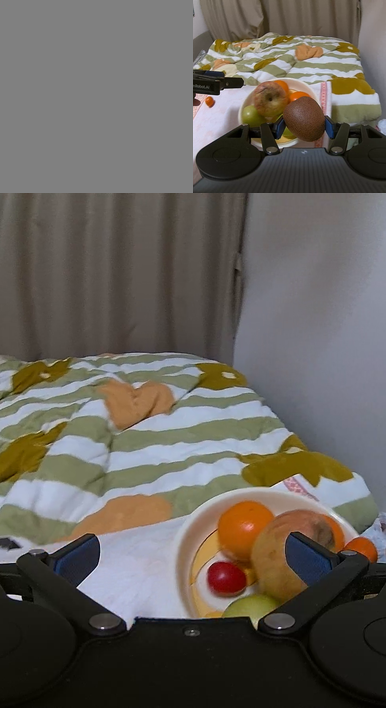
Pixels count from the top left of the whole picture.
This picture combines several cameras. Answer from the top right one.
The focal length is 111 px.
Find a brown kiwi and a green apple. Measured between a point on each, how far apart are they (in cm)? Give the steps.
Brown kiwi: at (304, 118), depth ~ 11.5 cm
Green apple: at (249, 114), depth ~ 21.5 cm
Offset in the image plane ~ 11.8 cm
Depth offset = 21.5 - 11.5 = 10.0 cm
Straight-line distance = sqrt(offset in the image plane**2 + depth offset**2) = sqrt(11.8**2 + 10.0**2) = 15.5 cm
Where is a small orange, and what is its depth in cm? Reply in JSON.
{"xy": [209, 101], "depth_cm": 28.7}
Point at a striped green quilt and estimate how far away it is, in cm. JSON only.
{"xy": [354, 101], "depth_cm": 39.9}
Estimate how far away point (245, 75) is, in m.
0.70
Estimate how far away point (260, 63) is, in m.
0.75
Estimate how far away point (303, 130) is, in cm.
11.3
